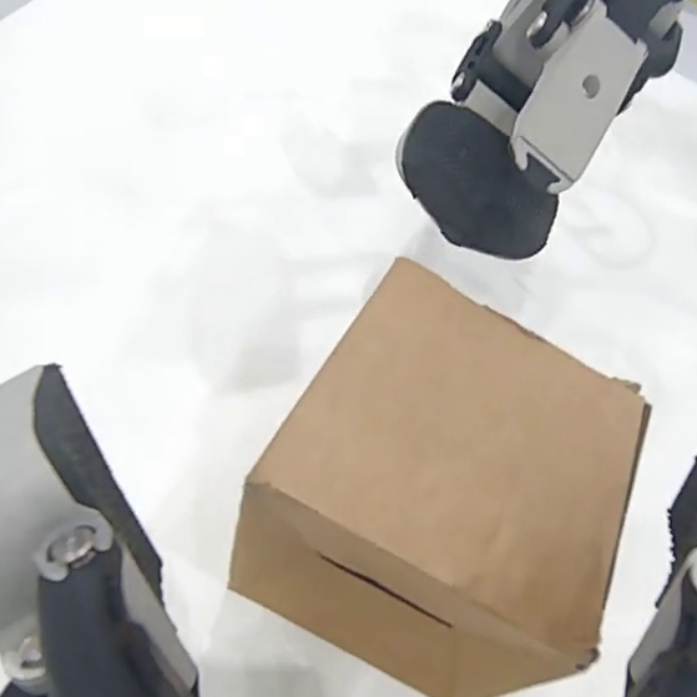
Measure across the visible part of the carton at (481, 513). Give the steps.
True size ~ 8.0 cm
Endpoints: (292, 409), (610, 585)
Size in the image = sqrt((610 - 292)**2 + (585 - 409)**2) = 363 px
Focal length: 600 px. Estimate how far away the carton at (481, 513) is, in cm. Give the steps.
Depth = focal length * true size / size in the image = 600 * 8.0 / 363 = 13.2 cm
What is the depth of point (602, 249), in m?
0.340
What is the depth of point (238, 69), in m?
0.326
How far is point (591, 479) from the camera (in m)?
0.145
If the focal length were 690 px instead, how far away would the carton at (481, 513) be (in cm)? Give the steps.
Depth = focal length * true size / size in the image = 690 * 8.0 / 363 = 15.2 cm
